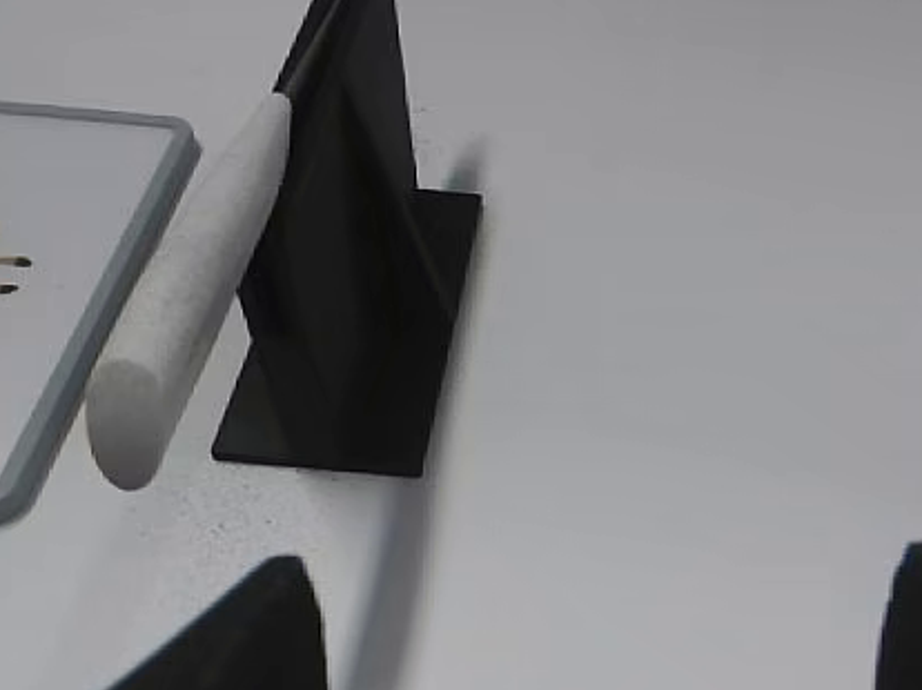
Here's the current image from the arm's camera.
Input: Where is the black stand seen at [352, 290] left-right relative to the gripper fingers, and how far?
Output: Roughly 89 millimetres left.
Input: How far must you still advance to be level with the black stand?
Output: About 285 millimetres along the axis.
